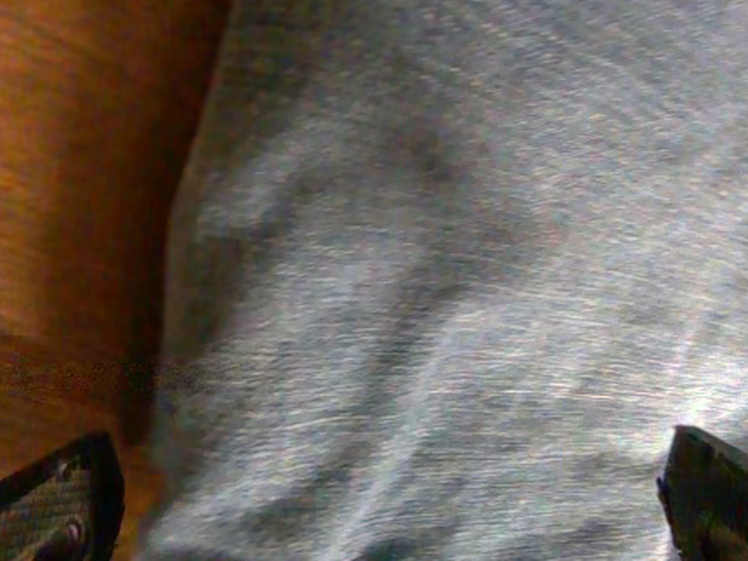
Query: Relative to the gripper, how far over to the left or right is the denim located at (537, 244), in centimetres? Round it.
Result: right by 3
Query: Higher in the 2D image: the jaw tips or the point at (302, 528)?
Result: the jaw tips
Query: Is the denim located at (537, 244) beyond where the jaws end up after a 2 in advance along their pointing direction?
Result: nope
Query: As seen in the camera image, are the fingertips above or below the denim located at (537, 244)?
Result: below
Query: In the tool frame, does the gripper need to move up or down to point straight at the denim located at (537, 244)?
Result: up
